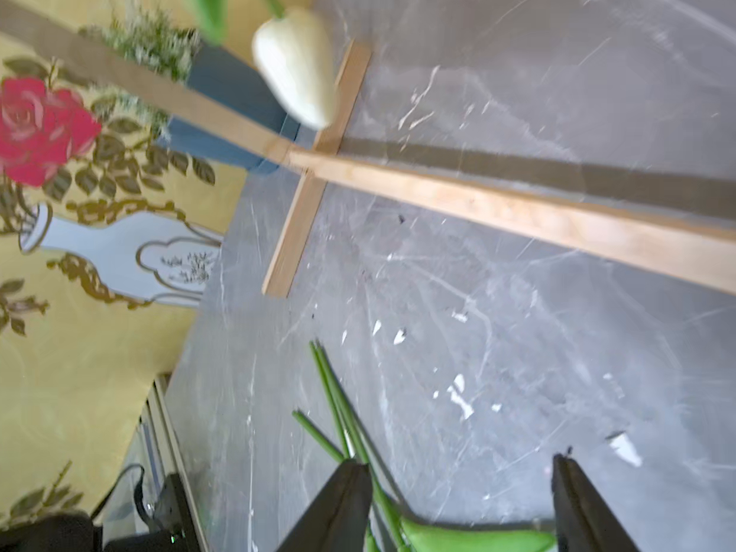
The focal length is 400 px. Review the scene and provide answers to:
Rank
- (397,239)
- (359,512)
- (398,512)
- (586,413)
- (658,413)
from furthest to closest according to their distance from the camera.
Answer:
(397,239)
(398,512)
(586,413)
(658,413)
(359,512)

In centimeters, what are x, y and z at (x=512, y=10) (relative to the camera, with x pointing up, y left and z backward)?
(19.2, -11.1, -28.3)

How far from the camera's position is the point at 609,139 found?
20.0cm

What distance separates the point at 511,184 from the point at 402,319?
12.3cm

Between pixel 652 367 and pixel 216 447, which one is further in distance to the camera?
pixel 216 447

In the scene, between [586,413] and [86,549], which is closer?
[586,413]

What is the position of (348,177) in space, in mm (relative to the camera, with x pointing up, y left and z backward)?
(75, 13, -329)

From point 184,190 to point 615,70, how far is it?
2.100 ft

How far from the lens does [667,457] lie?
15.3 cm

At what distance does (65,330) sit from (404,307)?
577 mm

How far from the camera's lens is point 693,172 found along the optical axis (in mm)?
163

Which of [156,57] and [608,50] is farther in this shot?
[156,57]

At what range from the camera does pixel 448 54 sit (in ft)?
1.092

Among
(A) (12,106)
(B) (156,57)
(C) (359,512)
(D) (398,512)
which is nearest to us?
(C) (359,512)

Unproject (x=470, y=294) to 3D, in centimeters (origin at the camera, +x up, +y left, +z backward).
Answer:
(-1.2, -6.9, -25.8)

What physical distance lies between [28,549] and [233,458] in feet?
0.499

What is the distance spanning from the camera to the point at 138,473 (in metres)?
0.686

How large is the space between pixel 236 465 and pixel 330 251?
0.765 ft

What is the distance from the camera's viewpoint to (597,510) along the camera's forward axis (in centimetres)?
6.8

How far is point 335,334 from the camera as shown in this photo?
37.3 centimetres

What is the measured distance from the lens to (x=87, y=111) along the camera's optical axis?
1.973 ft

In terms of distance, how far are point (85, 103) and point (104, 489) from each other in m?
0.554

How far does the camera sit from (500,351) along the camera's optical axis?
0.758ft
